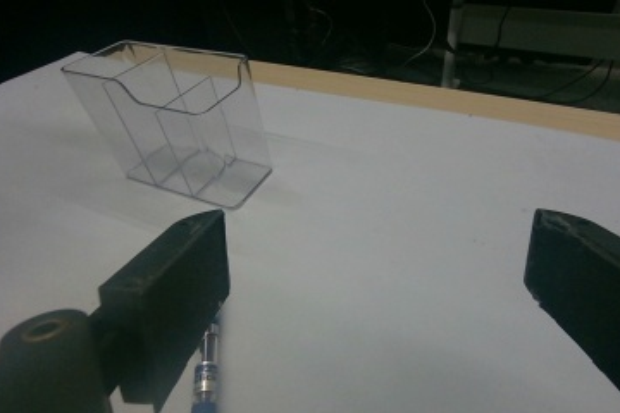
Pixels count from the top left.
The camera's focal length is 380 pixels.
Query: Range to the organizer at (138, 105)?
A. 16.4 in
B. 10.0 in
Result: B
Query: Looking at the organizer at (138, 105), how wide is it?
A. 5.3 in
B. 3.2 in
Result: A
